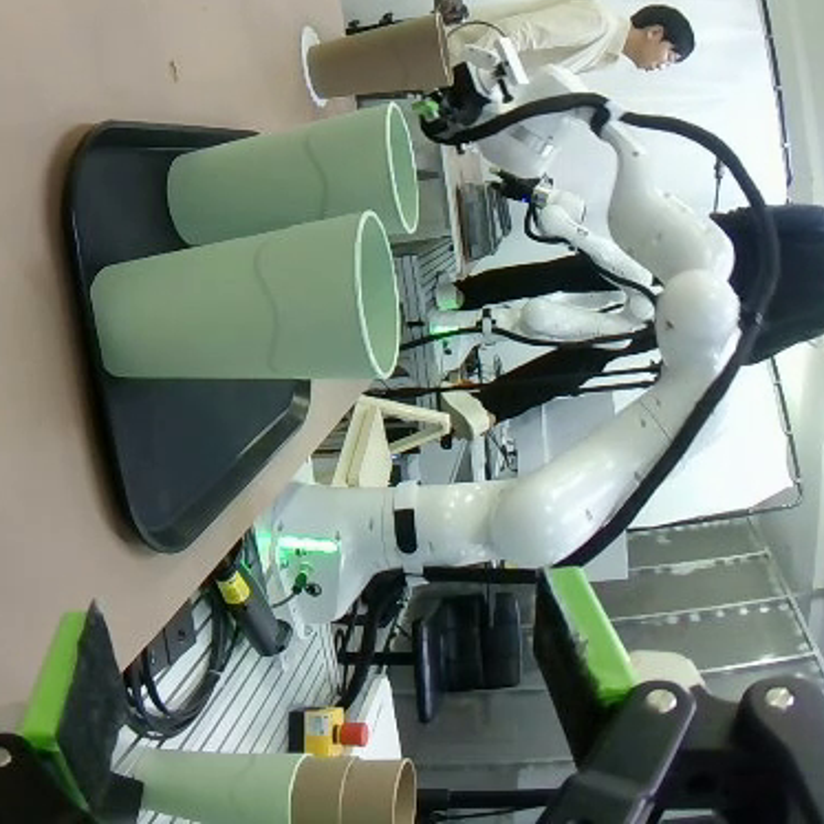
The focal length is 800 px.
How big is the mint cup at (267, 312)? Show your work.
Real size ≈ 16.3 cm
Edges: (100, 340), (398, 291)
Size in pixels = √((398 - 100)² + (340 - 291)²) = 302 px
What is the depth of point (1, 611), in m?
0.321
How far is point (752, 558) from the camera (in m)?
3.778
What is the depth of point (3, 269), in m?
0.355
